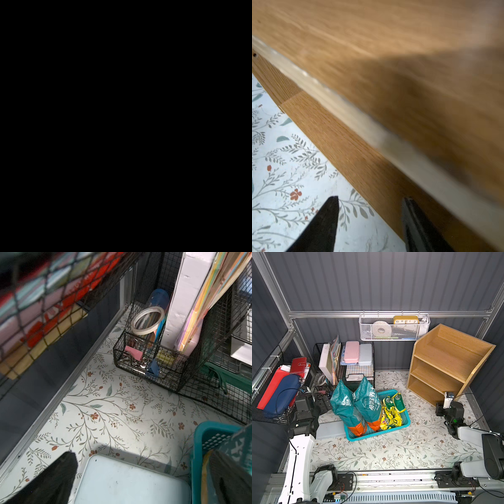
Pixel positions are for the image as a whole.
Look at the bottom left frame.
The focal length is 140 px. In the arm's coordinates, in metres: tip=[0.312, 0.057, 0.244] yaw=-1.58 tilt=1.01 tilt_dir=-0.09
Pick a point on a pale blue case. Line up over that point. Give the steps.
Pale blue case: pixel (132, 481)
Going straight down, the gripper lands at: (127, 464)
Offset right in the picture ≈ 0.010 m
Offset up in the picture ≈ -0.026 m
Picture right, in the arm's axes = (cos(yaw), sin(yaw)) = (cos(-1.58), sin(-1.58)) = (-0.009, -1.000)
Picture up, in the arm's axes = (-sin(yaw), cos(yaw)) = (1.000, -0.009)
Move = offset right * picture right + offset up * picture up = 0.010 * (-0.009, -1.000) + (-0.026) * (1.000, -0.009) = (-0.026, -0.010) m
New position = tip + move = (0.312, 0.057) + (-0.026, -0.010) = (0.286, 0.047) m
Distance to move = sqrt((-0.026)^2 + (-0.010)^2) = 0.028 m
Lined up already (within 0.02 m)? 0.028 >= 0.02, so no
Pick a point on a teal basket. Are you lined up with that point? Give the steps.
Teal basket: pixel (199, 433)
Going straight down, the gripper lands at: (127, 464)
Offset right in the picture ≈ 0.118 m
Offset up in the picture ≈ 0.041 m
Picture right, in the arm's axes = (cos(yaw), sin(yaw)) = (cos(-1.58), sin(-1.58)) = (-0.009, -1.000)
Picture up, in the arm's axes = (-sin(yaw), cos(yaw)) = (1.000, -0.009)
Move = offset right * picture right + offset up * picture up = 0.118 * (-0.009, -1.000) + 0.041 * (1.000, -0.009) = (0.040, -0.118) m
New position = tip + move = (0.312, 0.057) + (0.040, -0.118) = (0.352, -0.061) m
Distance to move = sqrt(0.040^2 + (-0.118)^2) = 0.125 m
Lined up (within 0.02 m)? 0.125 >= 0.02, so no
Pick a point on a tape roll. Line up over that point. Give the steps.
Tape roll: pixel (148, 320)
Going straight down, the gripper lands at: (127, 464)
Offset right in the picture ≈ 0.039 m
Offset up in the picture ≈ 0.310 m
Picture right, in the arm's axes = (cos(yaw), sin(yaw)) = (cos(-1.58), sin(-1.58)) = (-0.009, -1.000)
Picture up, in the arm's axes = (-sin(yaw), cos(yaw)) = (1.000, -0.009)
Move = offset right * picture right + offset up * picture up = 0.039 * (-0.009, -1.000) + 0.310 * (1.000, -0.009) = (0.310, -0.042) m
New position = tip + move = (0.312, 0.057) + (0.310, -0.042) = (0.622, 0.015) m
Distance to move = sqrt(0.310^2 + (-0.042)^2) = 0.313 m
Lined up already (within 0.02 m)? 0.313 >= 0.02, so no
